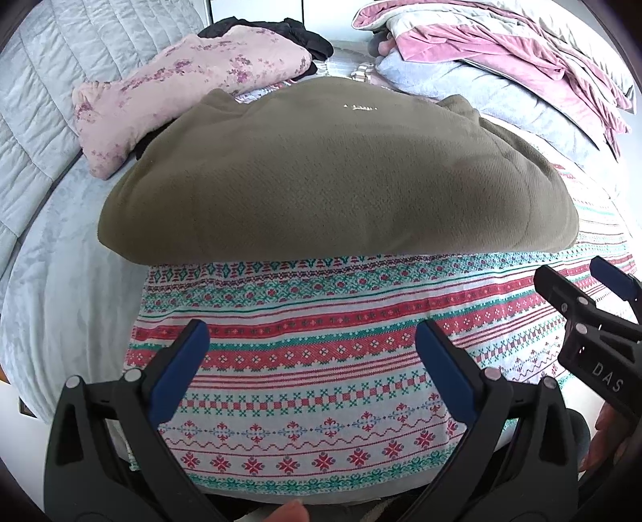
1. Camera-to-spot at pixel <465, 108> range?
roughly 31.5 centimetres
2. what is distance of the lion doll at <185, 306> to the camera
I'd need a view that shows the lion doll, and this one doesn't.
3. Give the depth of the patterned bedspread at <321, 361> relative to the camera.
roughly 19.6 centimetres
